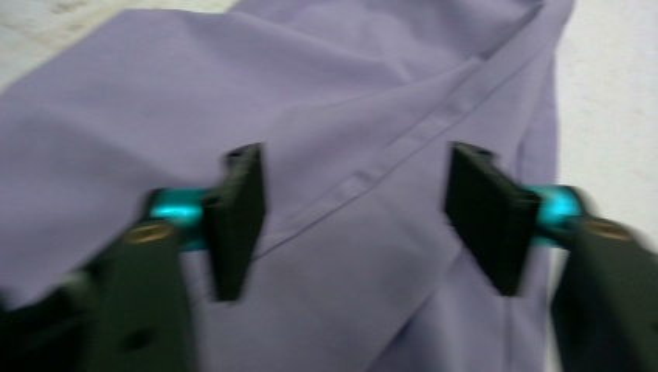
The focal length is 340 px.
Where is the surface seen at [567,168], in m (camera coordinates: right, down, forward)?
(0.108, -0.008, 0.152)

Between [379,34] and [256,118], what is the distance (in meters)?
0.095

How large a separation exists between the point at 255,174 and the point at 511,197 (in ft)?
0.218

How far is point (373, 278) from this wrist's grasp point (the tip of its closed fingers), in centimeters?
3.2

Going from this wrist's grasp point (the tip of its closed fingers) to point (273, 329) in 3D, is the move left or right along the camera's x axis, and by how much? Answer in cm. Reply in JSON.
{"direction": "left", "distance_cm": 2.8}

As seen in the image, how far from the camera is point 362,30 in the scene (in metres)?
0.207

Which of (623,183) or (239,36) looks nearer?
(623,183)

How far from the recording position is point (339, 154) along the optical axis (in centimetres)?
15.7

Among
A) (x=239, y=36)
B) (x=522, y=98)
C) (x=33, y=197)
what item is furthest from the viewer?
(x=239, y=36)

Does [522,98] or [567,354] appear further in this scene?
[522,98]

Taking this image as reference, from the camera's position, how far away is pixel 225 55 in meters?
0.195

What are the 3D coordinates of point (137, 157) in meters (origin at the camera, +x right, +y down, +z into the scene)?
(-0.088, -0.013, 0.155)

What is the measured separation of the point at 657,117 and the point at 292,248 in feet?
0.630

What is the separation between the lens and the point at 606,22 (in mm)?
214

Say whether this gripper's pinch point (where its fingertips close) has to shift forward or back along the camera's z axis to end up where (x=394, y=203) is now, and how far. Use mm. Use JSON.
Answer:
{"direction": "forward", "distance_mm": 28}

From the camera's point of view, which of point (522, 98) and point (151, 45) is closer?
point (522, 98)

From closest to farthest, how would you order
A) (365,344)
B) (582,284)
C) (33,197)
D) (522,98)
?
(582,284) → (365,344) → (33,197) → (522,98)

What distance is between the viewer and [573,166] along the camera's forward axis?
152 millimetres

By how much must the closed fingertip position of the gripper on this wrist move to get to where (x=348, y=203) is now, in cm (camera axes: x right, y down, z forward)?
(-0.1, 0.1, 2.9)

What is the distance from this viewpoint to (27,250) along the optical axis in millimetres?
133

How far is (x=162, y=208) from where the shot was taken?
0.079m

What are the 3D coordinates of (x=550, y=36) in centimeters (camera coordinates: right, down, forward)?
(13.4, -9.0, 20.2)

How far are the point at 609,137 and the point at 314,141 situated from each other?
142 mm

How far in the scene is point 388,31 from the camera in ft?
0.675

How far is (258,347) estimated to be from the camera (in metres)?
0.113

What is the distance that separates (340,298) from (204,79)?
0.138m

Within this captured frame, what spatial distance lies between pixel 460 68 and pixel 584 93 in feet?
0.217
